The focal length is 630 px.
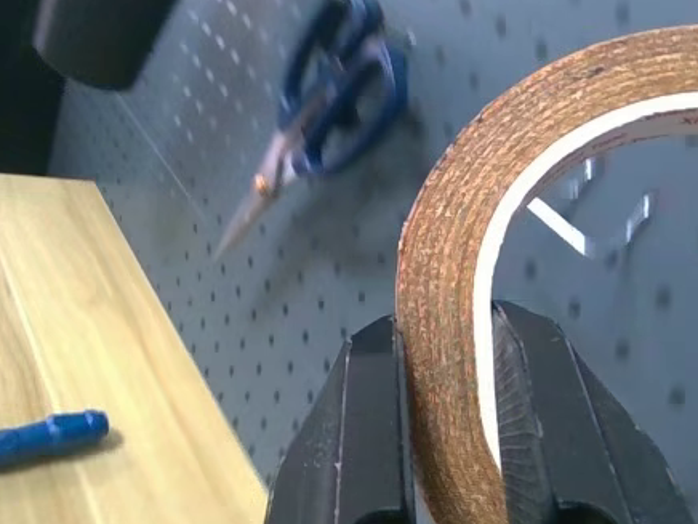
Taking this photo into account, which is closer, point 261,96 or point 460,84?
point 460,84

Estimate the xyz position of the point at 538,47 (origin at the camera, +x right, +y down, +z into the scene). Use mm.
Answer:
(73, -83, 238)

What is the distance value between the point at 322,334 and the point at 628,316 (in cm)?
16.8

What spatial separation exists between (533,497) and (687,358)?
0.540 ft

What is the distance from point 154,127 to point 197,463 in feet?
0.856

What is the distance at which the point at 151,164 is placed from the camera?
50.6 centimetres

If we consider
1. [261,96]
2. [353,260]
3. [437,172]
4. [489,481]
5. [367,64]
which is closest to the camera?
[489,481]

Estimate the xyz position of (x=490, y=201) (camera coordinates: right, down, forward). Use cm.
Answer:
(2.3, -1.0, 10.2)

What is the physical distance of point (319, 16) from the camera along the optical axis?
292 mm

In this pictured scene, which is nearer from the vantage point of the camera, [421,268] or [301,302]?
[421,268]

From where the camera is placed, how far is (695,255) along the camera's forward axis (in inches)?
7.73

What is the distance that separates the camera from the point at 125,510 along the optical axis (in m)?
0.346

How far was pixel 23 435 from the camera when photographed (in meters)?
0.349

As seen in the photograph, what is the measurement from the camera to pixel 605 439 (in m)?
0.066

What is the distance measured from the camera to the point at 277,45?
1.208 ft

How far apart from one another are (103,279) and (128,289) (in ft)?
0.068

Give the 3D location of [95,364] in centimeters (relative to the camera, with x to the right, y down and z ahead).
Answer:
(-16.8, 6.9, 42.8)

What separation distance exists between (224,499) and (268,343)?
0.095 metres

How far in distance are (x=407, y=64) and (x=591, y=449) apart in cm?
25.2

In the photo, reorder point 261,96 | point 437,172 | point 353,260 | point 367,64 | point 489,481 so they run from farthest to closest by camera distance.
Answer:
point 261,96, point 353,260, point 367,64, point 437,172, point 489,481

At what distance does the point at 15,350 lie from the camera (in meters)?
0.416

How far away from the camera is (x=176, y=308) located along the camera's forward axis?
0.468 m

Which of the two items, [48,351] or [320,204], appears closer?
[320,204]
